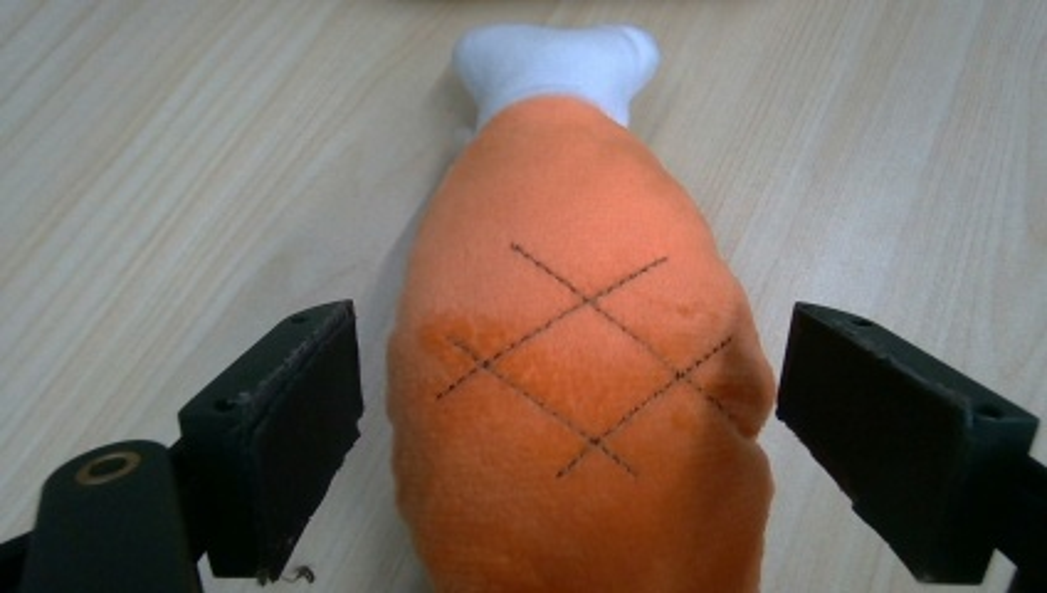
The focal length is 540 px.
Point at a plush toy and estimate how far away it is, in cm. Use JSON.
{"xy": [583, 381], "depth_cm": 9.3}
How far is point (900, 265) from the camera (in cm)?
15.1
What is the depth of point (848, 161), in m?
0.158
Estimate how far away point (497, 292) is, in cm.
9.9
